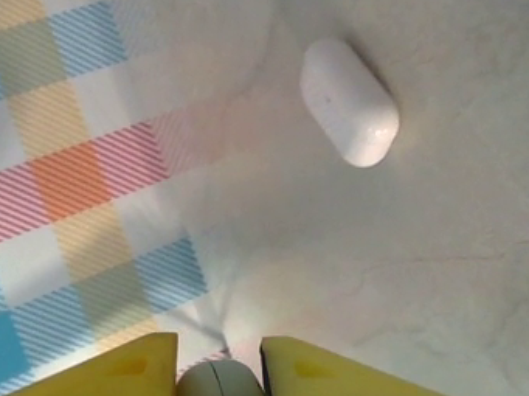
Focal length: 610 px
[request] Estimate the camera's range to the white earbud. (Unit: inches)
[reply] about 10 inches
